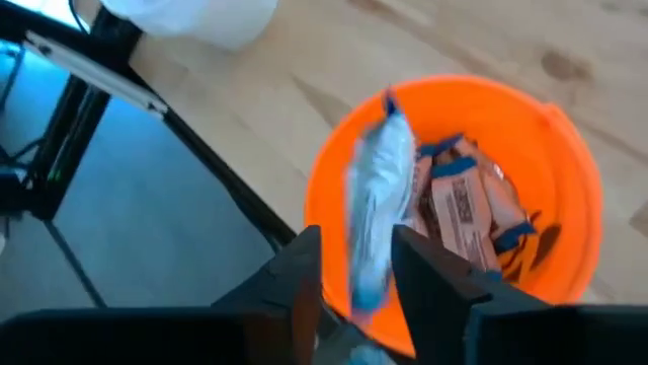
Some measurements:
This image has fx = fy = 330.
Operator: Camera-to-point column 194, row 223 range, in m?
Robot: Point column 194, row 223 sits about 1.51 m away.
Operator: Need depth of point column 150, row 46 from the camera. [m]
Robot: 0.44 m or so.
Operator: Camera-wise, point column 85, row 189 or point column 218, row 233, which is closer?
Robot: That's point column 218, row 233.
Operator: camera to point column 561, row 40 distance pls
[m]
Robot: Maybe 0.25 m.
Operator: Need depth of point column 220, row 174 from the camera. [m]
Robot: The camera is 0.38 m from point column 220, row 174.
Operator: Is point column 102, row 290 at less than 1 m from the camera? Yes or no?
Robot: No
